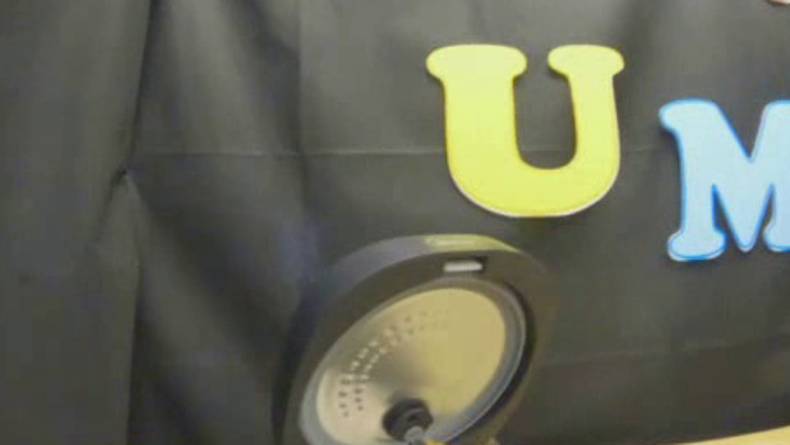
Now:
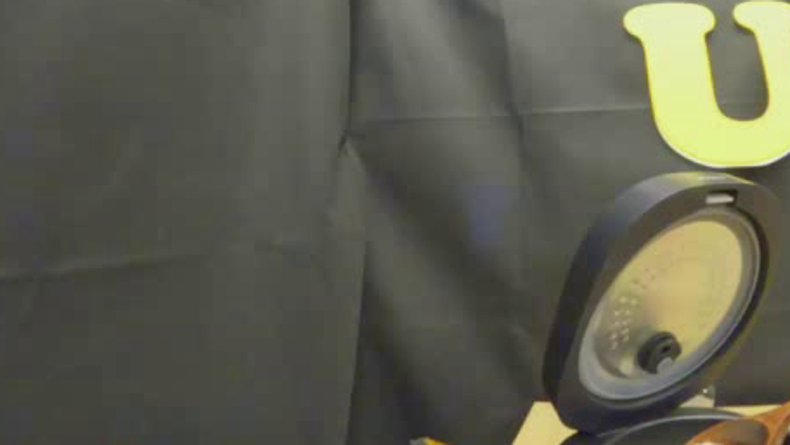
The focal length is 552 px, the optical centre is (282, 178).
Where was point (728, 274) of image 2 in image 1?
[489, 339]
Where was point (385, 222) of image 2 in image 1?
[159, 258]
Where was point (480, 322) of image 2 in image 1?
[256, 364]
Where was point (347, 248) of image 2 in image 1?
[117, 283]
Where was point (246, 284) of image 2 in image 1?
[3, 318]
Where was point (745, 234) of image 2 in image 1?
[503, 300]
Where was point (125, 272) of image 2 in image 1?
out of view
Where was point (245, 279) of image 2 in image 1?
[1, 313]
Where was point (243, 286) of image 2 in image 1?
out of view
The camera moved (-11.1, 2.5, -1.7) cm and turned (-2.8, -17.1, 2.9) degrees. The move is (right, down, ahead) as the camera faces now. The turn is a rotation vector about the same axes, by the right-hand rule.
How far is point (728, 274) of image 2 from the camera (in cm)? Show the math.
Match in image 1: (489, 339)
Lens distortion: too large to triangulate
Depth by eye ~ 39.8 cm
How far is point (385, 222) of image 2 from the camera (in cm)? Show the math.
Match in image 1: (159, 258)
Lens distortion: too large to triangulate
Depth by eye ~ 100.3 cm
